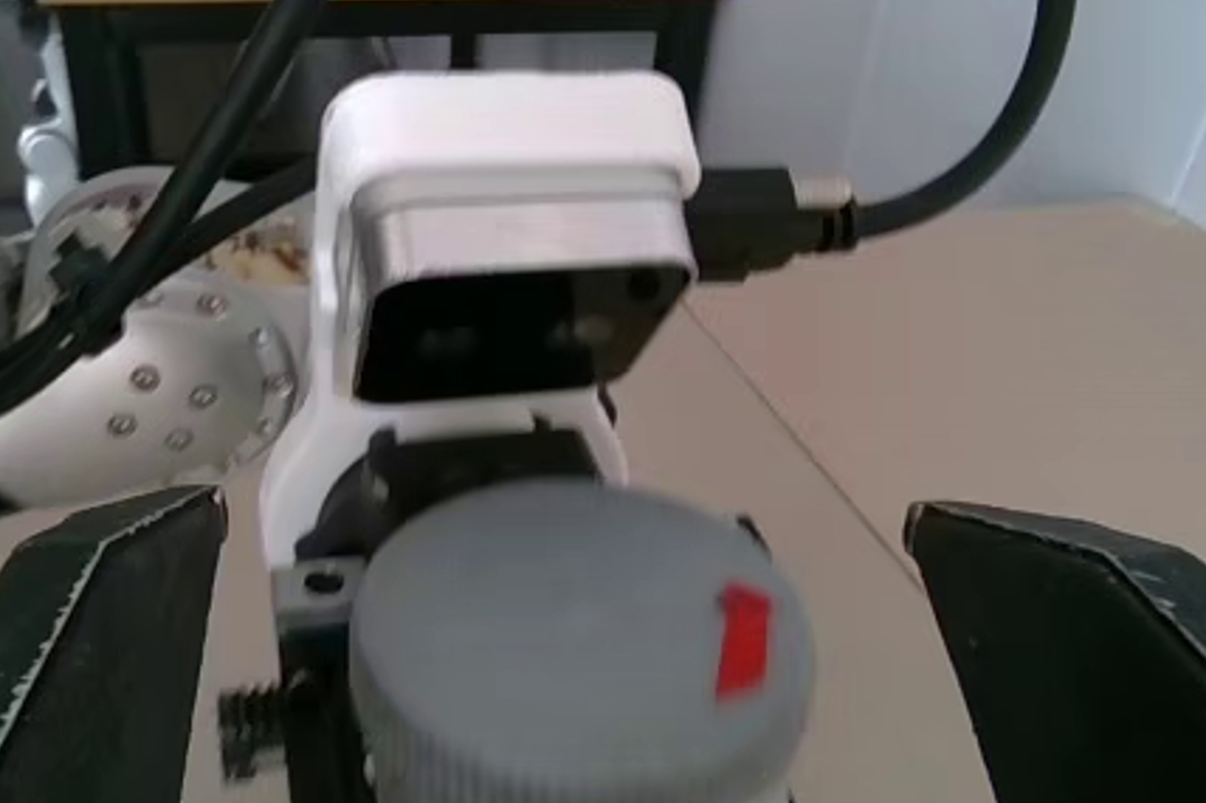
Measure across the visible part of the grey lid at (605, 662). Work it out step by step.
True size ≈ 4.4 cm
Opposite edges: (353, 662), (810, 662)
Size in pixels = 810 − 353 = 457 px
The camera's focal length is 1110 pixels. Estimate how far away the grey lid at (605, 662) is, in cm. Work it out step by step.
Depth = focal length × true size ÷ size in pixels = 1110 × 4.4 ÷ 457 = 10.7 cm
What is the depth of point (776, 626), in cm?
10.8
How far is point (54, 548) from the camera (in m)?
0.077
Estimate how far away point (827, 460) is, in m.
0.507
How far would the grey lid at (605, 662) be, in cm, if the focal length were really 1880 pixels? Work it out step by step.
Depth = focal length × true size ÷ size in pixels = 1880 × 4.4 ÷ 457 = 18.1 cm
